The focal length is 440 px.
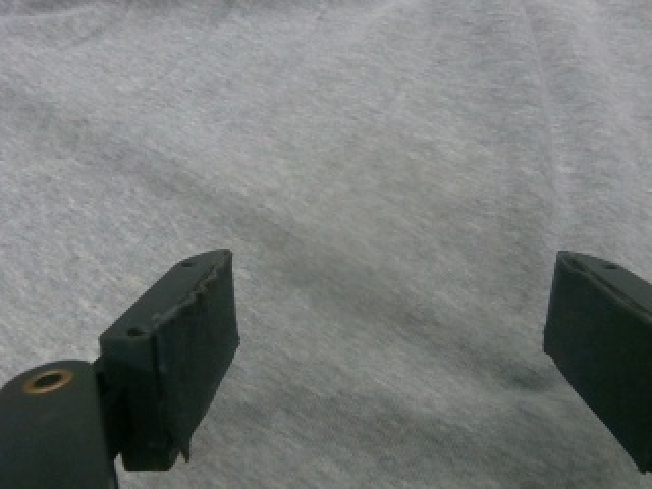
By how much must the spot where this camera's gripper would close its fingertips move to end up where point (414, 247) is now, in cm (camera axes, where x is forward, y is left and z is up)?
(2.3, -1.2, 0.6)

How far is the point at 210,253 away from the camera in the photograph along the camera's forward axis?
0.302 feet

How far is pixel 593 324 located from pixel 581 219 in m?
0.071

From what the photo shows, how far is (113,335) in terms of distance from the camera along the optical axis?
0.211 ft

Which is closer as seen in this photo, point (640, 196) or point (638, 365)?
point (638, 365)

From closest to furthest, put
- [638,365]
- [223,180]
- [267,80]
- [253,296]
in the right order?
1. [638,365]
2. [253,296]
3. [223,180]
4. [267,80]

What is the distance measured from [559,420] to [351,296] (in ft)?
0.202

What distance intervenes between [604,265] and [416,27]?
0.479 feet

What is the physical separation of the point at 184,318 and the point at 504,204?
108 mm

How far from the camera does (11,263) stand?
14.2 centimetres

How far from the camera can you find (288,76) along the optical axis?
0.176 m

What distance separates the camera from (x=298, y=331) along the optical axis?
0.124 meters

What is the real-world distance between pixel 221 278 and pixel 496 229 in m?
0.089

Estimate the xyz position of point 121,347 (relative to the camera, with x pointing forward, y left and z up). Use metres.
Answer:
(0.064, 0.029, -0.014)

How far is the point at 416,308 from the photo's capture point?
12.5 cm

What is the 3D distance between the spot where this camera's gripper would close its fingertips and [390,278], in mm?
20

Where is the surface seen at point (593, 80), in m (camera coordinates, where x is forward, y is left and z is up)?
(0.165, -0.104, 0.064)

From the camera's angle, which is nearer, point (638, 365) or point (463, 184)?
point (638, 365)

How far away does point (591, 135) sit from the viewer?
151 mm

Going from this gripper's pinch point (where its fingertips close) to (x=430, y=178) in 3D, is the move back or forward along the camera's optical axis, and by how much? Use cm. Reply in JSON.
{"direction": "forward", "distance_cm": 3.6}

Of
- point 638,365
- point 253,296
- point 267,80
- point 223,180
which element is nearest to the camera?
point 638,365

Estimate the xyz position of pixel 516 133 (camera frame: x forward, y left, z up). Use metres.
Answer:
(0.154, -0.068, 0.040)

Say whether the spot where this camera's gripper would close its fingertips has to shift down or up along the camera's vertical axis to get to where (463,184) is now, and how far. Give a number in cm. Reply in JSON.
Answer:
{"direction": "up", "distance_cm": 2.6}

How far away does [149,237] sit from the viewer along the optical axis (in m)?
0.143

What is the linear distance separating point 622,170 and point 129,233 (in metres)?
0.163

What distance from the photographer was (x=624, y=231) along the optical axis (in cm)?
13.1

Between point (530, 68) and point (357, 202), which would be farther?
point (530, 68)
